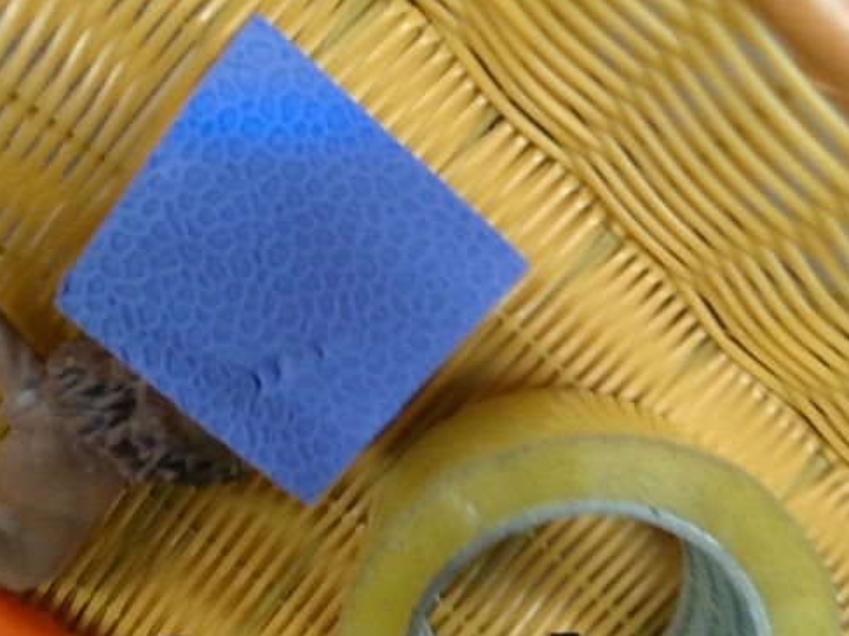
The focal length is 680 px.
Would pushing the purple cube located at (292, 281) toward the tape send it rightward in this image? yes
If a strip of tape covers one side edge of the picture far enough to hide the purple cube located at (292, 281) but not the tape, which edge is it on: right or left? left
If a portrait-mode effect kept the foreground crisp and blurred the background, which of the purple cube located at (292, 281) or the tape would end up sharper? the purple cube
